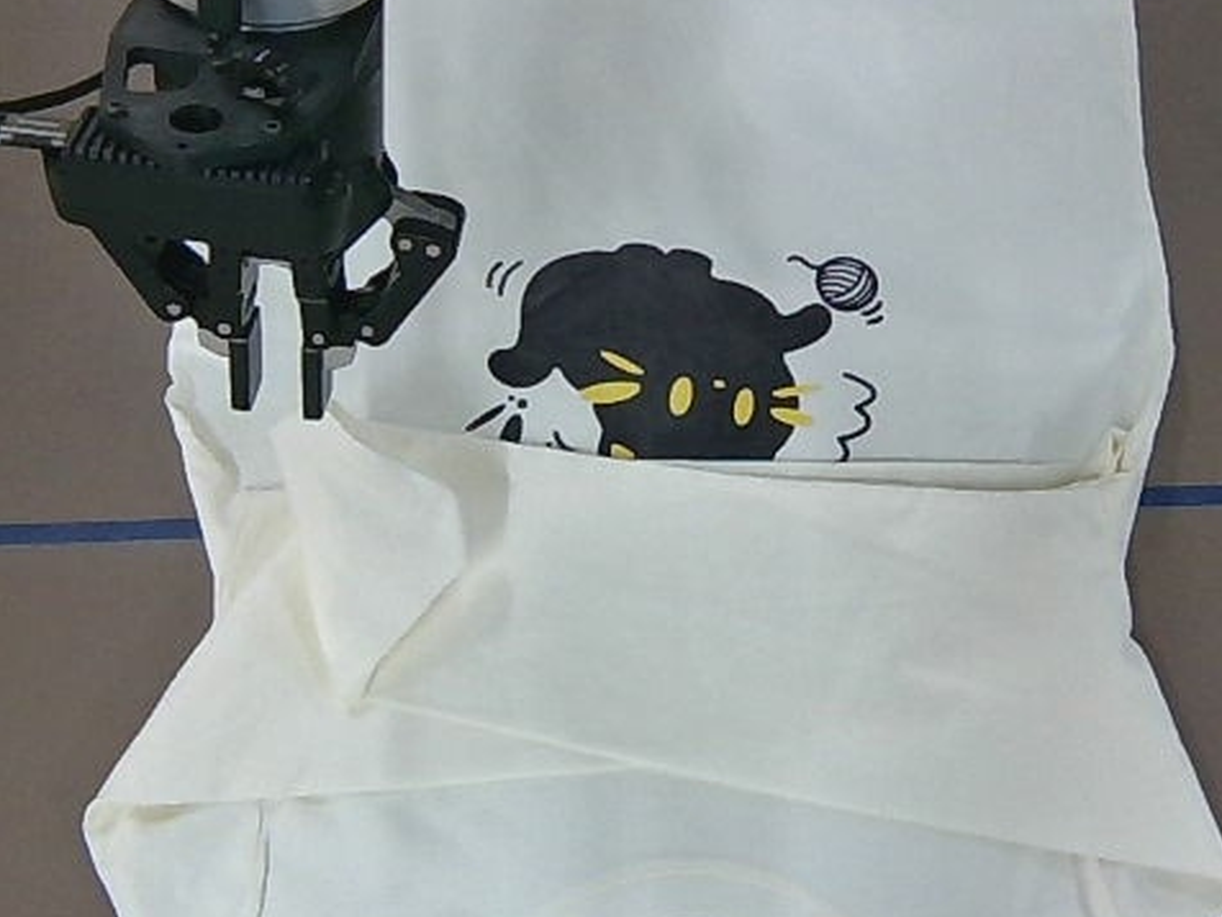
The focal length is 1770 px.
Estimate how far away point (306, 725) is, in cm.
77.6
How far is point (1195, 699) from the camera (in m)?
0.800
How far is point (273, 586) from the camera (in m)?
0.784
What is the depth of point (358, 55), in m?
0.559
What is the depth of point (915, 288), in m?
0.881
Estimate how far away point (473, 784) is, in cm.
77.5
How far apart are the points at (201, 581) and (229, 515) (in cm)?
3.3
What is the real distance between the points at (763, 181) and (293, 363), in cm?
24.8
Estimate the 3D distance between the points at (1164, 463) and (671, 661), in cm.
25.1
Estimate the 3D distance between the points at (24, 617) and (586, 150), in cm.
34.3
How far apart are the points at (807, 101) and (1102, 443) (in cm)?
23.5
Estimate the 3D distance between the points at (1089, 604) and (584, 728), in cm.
23.1
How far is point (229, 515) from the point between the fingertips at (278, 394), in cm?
14.6
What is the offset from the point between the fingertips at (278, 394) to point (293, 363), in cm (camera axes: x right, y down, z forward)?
-3.7, -0.5, 15.8
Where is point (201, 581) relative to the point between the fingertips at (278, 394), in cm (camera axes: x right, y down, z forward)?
-6.8, 9.3, 11.7
